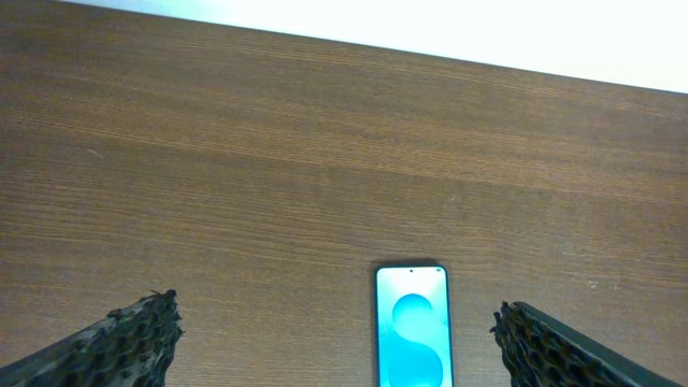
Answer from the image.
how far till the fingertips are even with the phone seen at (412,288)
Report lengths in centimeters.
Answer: 20.8
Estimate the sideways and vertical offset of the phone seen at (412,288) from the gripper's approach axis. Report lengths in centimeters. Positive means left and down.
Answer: -6.9, 17.2
